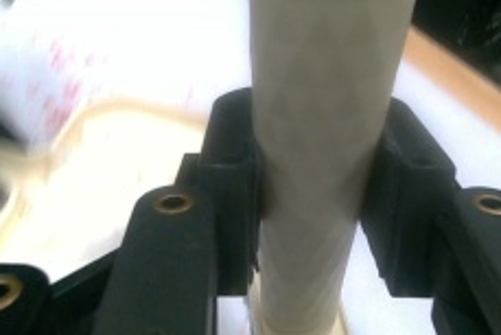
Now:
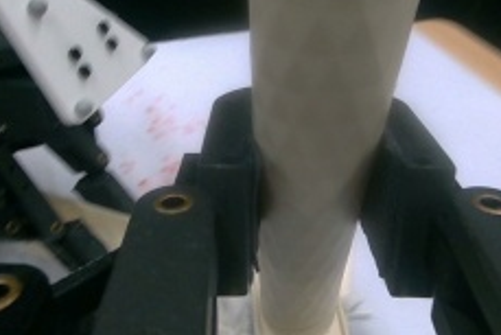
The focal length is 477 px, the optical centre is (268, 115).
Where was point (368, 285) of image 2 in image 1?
hidden
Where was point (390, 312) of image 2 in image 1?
hidden
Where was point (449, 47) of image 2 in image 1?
out of view
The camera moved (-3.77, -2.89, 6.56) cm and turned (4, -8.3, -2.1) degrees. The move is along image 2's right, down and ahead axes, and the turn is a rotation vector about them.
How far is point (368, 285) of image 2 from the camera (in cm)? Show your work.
Match in image 1: hidden, so can't triangulate
Depth by eye ≈ 26.1 cm
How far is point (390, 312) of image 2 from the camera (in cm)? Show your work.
Match in image 1: hidden, so can't triangulate
Depth by eye ≈ 25.0 cm
